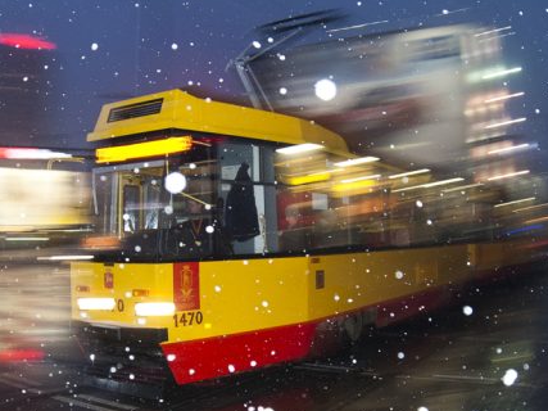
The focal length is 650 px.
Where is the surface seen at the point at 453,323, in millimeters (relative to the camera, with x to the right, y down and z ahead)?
(3942, 2610, 14718)

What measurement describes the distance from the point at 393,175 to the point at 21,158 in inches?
440

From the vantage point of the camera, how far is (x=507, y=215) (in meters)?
23.6

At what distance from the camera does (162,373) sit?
24.6ft

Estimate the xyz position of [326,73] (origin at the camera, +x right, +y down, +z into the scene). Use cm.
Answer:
(118, -303, 1539)

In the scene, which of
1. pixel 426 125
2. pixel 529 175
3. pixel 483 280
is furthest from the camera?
pixel 529 175

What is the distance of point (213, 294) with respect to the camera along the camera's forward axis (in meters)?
7.66

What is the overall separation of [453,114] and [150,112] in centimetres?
1075

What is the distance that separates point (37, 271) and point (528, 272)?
65.1 ft

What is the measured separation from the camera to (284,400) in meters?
7.78

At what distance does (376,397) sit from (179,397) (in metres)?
2.40

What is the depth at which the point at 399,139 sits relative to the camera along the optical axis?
14233mm

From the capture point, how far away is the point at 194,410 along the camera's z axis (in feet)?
23.8

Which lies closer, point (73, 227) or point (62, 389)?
point (62, 389)

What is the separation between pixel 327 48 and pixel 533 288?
1283 cm

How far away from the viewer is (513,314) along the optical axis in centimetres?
1606

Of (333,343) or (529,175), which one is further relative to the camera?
(529,175)

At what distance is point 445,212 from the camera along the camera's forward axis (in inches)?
643

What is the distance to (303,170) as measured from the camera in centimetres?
946

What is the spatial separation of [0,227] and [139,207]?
42.0 feet

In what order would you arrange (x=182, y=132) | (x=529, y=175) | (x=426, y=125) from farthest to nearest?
(x=529, y=175)
(x=426, y=125)
(x=182, y=132)

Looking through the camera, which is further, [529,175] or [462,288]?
[529,175]

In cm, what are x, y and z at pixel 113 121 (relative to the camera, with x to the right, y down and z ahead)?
(-209, -110, 833)
